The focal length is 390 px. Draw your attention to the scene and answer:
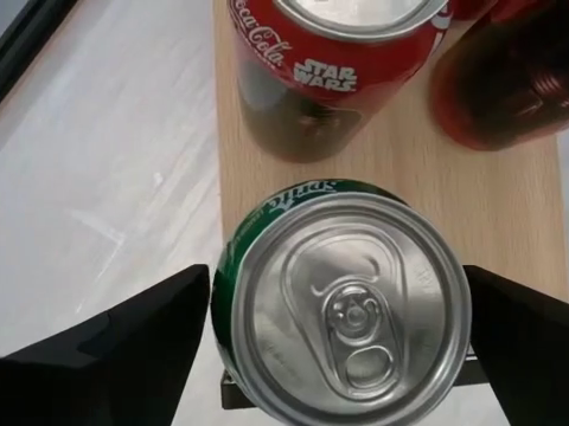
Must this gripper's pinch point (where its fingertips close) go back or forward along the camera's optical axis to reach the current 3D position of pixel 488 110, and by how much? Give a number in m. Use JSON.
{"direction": "forward", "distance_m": 0.061}

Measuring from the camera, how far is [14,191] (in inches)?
13.26

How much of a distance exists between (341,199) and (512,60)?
11.2cm

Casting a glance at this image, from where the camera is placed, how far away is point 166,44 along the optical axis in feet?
1.168

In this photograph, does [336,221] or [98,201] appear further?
[98,201]

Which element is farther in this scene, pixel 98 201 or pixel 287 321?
pixel 98 201

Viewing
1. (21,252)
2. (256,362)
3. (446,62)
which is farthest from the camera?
(21,252)

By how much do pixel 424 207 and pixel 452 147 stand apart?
0.038 meters

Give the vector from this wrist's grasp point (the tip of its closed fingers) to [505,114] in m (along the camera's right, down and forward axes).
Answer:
(0.085, -0.063, 0.054)

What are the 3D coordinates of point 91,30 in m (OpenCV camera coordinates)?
(-0.177, -0.168, 0.351)

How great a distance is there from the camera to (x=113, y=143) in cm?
34.6

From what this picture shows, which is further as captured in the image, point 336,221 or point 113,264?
point 113,264

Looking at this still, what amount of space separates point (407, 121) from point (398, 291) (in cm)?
15.7

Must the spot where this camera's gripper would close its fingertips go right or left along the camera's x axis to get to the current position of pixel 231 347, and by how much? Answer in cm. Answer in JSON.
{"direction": "left", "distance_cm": 2.1}

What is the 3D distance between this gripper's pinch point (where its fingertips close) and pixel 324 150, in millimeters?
87

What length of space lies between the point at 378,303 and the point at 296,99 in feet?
0.215

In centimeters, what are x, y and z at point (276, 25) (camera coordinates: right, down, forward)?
(-0.2, -4.6, 9.4)

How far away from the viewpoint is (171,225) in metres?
0.346

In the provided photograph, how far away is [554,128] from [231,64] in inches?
6.24

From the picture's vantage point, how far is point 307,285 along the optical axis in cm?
8.1

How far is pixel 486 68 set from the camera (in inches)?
6.30

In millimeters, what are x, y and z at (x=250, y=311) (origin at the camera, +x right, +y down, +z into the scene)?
(-7, 21, 80)

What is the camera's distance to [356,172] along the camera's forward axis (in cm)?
21.2

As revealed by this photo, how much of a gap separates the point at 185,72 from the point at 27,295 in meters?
0.243

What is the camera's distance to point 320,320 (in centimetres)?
8.0

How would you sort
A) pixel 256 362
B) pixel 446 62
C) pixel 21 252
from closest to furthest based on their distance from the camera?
pixel 256 362
pixel 446 62
pixel 21 252

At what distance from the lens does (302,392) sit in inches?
3.04
